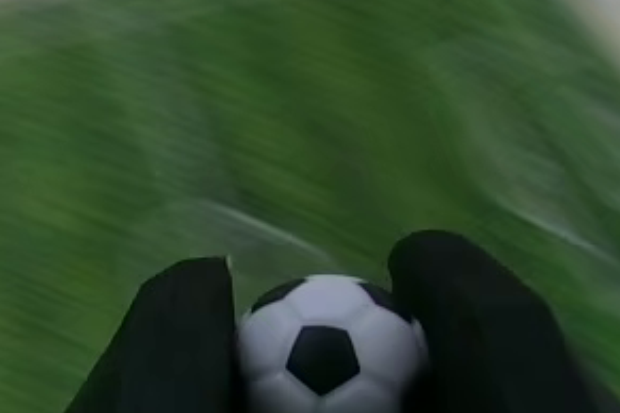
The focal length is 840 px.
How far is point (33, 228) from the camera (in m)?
0.20
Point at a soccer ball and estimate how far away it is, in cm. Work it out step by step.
Location: (329, 382)
Edges: (243, 386), (420, 386)
Apparent size = 420 − 243 = 177 px
Actual size ≈ 1.7 cm
Distance from the camera = focal length × actual size / apparent size = 840 × 1.7 / 177 = 8.1 cm
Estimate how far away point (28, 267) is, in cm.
18.9
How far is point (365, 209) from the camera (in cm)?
20.8
